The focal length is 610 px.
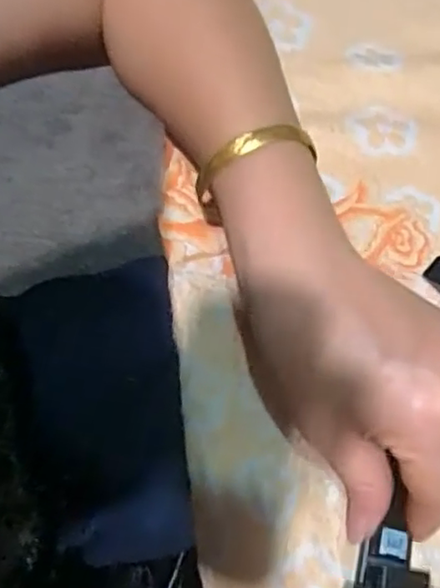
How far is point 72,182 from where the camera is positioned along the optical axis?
1182mm

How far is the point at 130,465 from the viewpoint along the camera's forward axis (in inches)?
15.17

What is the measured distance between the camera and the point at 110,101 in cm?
121.7

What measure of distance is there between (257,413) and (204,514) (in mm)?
46

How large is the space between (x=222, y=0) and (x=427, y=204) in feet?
0.460

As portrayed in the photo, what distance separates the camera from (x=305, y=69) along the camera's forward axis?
1.071 feet

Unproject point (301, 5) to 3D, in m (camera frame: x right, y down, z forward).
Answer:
(0.049, -0.169, 0.343)

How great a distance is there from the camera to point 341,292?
209mm

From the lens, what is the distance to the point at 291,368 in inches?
8.39

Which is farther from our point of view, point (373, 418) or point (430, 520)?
point (430, 520)

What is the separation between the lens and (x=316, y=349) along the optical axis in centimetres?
20.6

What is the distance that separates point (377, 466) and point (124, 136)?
3.531 ft

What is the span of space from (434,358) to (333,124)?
0.164m

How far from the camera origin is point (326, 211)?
237 mm

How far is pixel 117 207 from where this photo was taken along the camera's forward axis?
1164mm

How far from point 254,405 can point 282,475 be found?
3.1cm

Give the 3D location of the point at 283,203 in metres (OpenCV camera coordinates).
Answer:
(0.025, -0.036, 0.232)

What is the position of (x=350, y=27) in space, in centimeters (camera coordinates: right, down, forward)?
(7.6, -15.4, 33.6)

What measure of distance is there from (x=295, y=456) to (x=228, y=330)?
62mm
